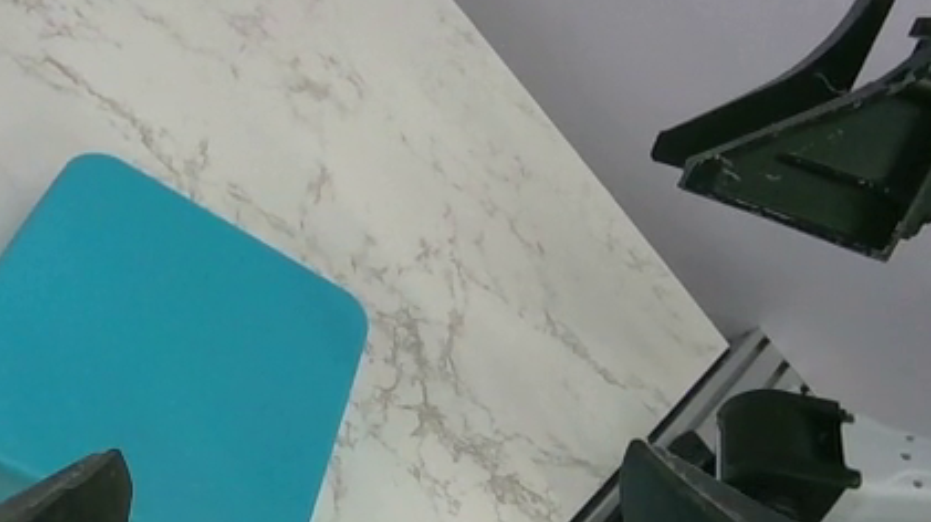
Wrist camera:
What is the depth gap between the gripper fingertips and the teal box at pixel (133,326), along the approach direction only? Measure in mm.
195
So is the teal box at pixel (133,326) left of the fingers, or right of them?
left
